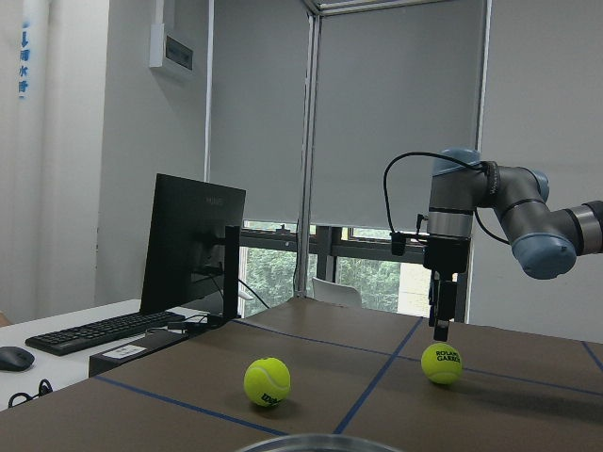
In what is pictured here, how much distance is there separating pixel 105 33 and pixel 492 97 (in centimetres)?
197.6

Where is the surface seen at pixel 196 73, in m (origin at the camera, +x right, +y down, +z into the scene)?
(-0.669, -0.981, 2.784)

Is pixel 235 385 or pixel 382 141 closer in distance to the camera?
pixel 235 385

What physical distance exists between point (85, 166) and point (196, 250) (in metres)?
1.362

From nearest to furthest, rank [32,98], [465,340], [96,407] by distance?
1. [96,407]
2. [465,340]
3. [32,98]

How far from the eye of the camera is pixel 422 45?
8.039 ft

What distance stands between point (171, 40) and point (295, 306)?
1.901 metres

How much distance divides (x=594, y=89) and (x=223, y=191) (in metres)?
1.946

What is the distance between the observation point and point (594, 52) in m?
2.112

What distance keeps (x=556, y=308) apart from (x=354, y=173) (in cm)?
127.4

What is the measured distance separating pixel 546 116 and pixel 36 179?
8.502 ft

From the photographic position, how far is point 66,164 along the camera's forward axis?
2205 mm

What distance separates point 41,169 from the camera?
223.1cm

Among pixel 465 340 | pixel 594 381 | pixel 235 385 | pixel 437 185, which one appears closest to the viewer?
pixel 235 385

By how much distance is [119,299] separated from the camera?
2.308 metres

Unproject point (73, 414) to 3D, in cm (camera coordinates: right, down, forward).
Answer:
(-29.6, 24.4, 56.7)

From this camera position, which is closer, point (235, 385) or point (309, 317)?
point (235, 385)

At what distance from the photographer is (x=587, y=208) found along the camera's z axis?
660 mm

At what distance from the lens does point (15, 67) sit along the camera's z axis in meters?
2.183

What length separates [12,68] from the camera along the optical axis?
2190 mm

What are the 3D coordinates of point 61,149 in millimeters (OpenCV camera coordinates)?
(-1214, -399, 2211)

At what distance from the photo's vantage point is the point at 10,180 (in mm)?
2219

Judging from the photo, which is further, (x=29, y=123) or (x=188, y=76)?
(x=188, y=76)
